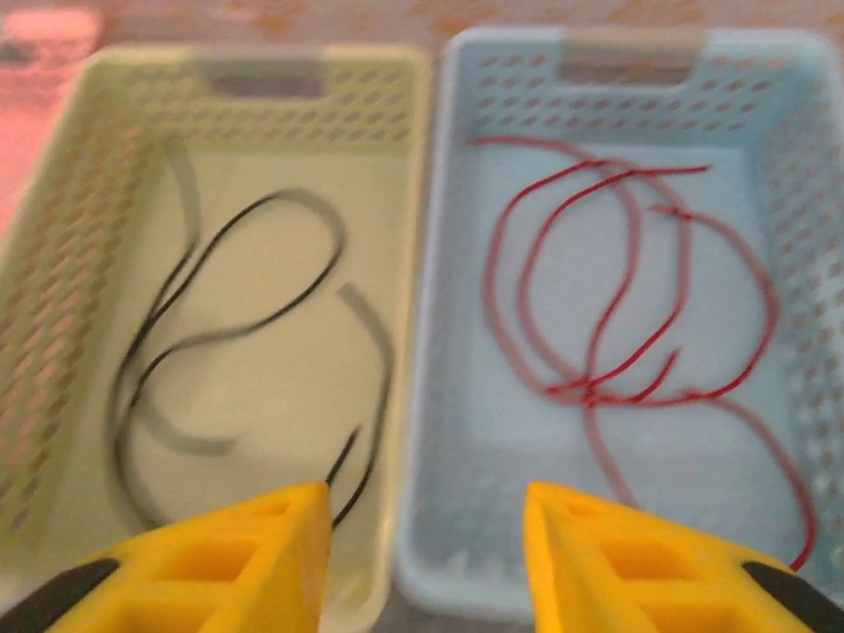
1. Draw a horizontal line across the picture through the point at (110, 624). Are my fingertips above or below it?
above
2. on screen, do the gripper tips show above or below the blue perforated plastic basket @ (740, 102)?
below
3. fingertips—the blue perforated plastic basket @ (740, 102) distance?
13.2 in
